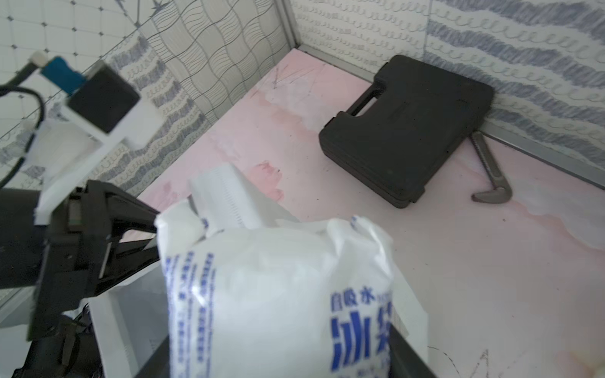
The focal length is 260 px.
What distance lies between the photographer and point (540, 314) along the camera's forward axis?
353 millimetres

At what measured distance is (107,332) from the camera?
19.8 cm

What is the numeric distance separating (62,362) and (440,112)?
0.708m

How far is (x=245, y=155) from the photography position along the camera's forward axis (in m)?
0.587

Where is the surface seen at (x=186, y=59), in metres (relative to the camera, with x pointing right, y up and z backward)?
(-0.276, 0.287, -0.570)

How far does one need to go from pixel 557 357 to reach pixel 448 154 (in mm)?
255

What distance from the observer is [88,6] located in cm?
40.4

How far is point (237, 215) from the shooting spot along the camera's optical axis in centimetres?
18.9

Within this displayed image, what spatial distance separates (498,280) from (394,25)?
1.377 feet

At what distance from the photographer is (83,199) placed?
0.160m

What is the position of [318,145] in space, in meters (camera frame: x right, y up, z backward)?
(0.032, 0.087, -0.545)

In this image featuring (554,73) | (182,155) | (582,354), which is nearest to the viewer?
(582,354)

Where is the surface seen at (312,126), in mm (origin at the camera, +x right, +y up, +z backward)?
(20, 132, -570)

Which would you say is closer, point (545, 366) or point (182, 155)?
point (545, 366)

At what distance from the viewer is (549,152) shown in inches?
17.37

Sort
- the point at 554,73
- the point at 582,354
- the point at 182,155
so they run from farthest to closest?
1. the point at 182,155
2. the point at 554,73
3. the point at 582,354

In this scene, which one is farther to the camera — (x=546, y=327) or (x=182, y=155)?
(x=182, y=155)

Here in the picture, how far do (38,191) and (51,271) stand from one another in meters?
0.061

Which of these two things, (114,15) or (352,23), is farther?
(352,23)

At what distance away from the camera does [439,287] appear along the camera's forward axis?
389 mm

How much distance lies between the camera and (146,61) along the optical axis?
1.685 feet

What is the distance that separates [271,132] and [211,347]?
1.846 ft

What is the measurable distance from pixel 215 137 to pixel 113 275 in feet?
1.642
